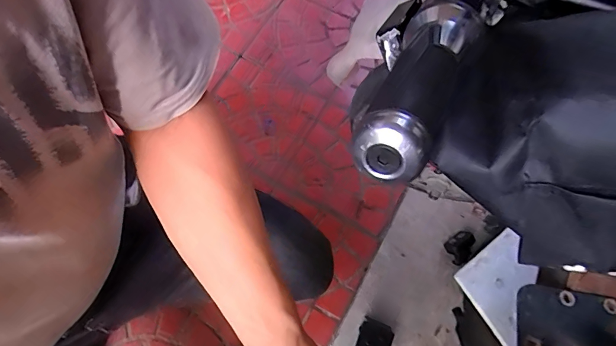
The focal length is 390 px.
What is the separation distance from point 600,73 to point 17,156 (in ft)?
1.181

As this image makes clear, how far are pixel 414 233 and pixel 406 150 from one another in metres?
0.726

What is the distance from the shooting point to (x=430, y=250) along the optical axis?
2.739 feet

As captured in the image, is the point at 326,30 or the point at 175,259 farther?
the point at 326,30

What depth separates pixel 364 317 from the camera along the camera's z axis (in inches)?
29.80

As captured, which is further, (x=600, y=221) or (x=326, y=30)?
(x=326, y=30)

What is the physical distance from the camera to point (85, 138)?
0.289 metres

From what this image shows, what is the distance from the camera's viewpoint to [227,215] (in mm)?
356

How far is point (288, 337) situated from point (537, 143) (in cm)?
25.0

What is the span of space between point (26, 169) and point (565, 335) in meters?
0.520

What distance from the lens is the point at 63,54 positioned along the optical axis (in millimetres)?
228

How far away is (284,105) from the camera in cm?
94.9

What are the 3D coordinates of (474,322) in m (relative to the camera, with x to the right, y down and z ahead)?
(0.297, 0.268, 0.709)

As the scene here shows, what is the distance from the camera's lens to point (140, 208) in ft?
1.568

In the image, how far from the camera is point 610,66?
0.822 feet

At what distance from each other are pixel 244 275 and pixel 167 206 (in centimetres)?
9.7

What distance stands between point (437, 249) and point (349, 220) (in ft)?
0.637

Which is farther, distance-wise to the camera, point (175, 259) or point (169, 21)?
point (175, 259)

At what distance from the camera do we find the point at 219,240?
1.172 feet

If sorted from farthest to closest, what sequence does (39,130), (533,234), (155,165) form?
(155,165) → (533,234) → (39,130)

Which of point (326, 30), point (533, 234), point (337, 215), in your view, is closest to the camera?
point (533, 234)

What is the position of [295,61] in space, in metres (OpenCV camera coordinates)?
(-0.034, -0.274, 1.000)

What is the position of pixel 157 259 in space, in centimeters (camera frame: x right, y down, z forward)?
(-19.2, 11.0, 48.8)
